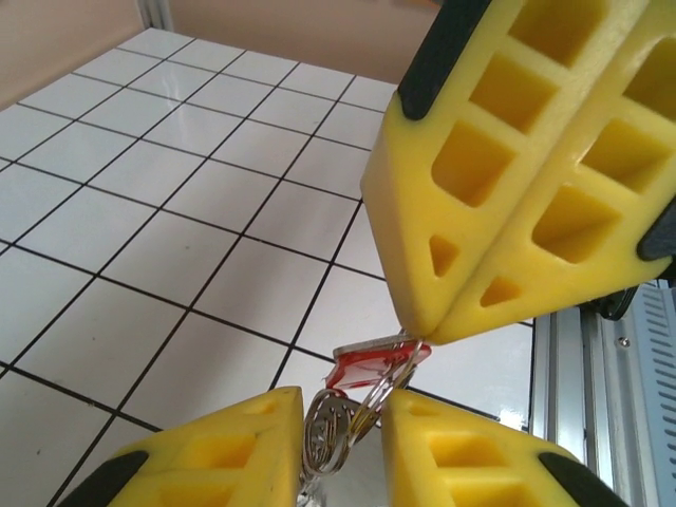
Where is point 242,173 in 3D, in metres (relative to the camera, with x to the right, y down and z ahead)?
(-0.113, -0.099, 0.503)

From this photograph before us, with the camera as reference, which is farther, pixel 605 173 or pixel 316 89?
pixel 316 89

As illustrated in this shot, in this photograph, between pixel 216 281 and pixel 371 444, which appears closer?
pixel 371 444

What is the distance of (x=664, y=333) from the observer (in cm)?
39.0

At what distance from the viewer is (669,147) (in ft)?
0.202

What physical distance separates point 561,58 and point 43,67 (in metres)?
0.795

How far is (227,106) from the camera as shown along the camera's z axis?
598mm

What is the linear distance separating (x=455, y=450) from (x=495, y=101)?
60 mm

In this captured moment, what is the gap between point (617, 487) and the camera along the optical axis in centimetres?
29.9

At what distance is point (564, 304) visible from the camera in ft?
0.223

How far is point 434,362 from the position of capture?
355 mm

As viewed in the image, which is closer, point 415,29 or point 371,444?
point 371,444

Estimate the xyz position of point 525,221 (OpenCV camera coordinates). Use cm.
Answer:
(3.0, -0.5, 6.6)

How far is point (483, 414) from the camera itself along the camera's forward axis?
0.330 metres

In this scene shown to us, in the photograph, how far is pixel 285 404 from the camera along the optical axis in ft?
0.265

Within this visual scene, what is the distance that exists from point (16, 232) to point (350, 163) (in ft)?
1.217

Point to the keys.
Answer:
[327,438]

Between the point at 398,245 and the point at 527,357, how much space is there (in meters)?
0.346

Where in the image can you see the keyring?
[372, 396]
